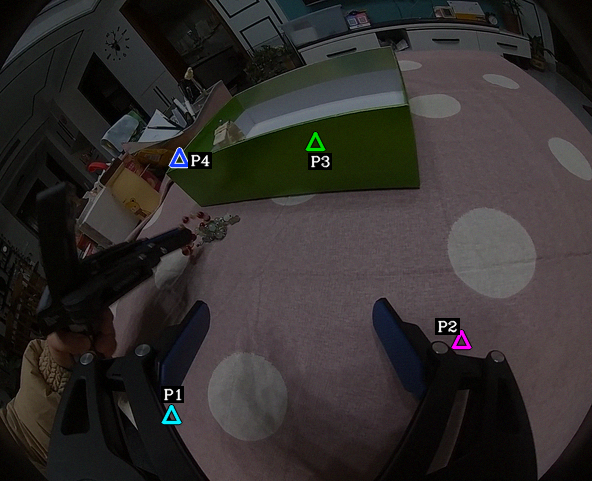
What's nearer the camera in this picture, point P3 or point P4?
point P3

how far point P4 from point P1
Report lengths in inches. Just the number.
11.9

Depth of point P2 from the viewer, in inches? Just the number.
3.7

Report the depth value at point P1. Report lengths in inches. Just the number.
5.6

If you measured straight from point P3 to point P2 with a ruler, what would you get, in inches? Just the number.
6.3

